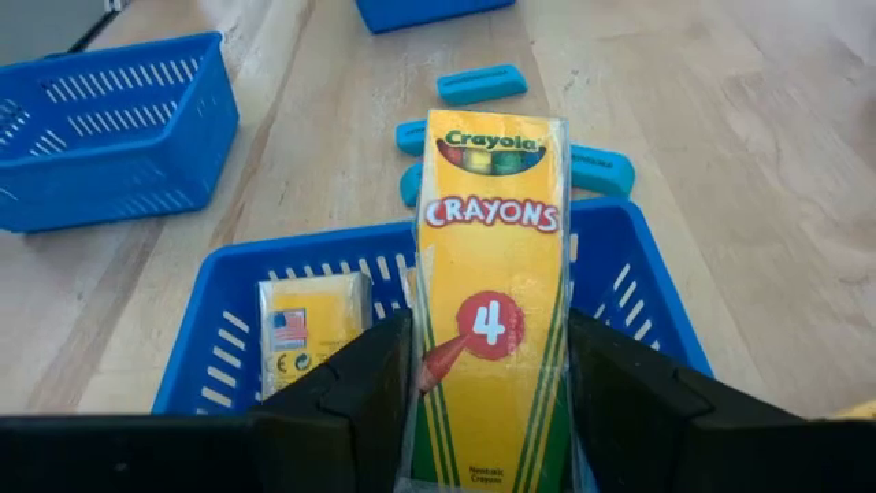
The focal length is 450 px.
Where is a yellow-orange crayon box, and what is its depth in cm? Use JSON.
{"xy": [493, 275], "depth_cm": 9.8}
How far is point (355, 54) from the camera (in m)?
0.354
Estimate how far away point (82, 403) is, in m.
0.195
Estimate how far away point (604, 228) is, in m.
0.147
